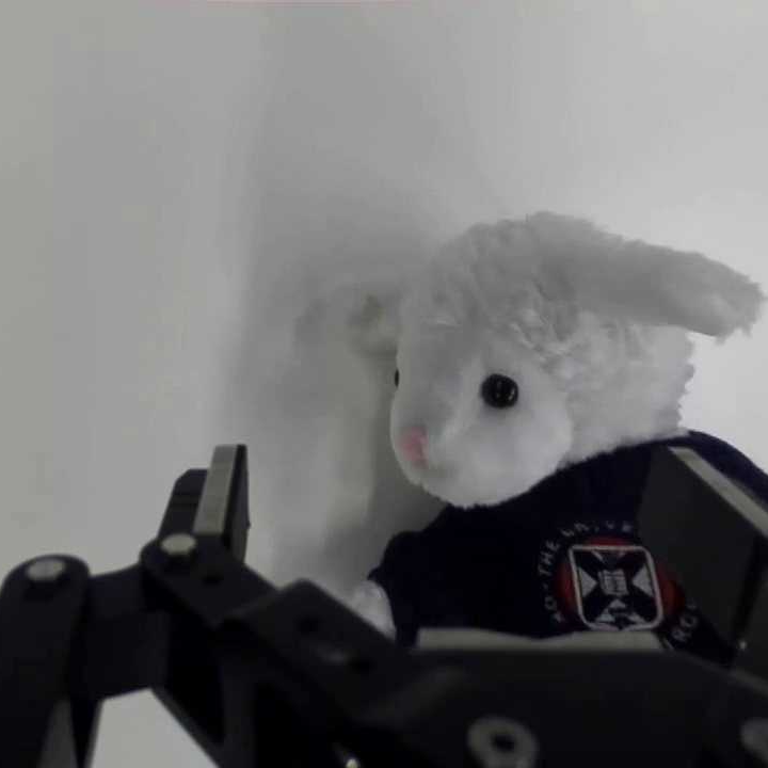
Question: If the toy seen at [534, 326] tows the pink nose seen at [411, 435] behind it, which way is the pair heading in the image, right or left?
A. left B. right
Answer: B

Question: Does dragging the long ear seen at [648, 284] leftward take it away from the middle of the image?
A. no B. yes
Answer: A

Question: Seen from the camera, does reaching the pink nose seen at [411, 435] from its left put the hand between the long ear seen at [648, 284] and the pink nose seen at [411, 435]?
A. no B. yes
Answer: A

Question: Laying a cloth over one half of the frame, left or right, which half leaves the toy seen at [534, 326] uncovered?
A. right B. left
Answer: B

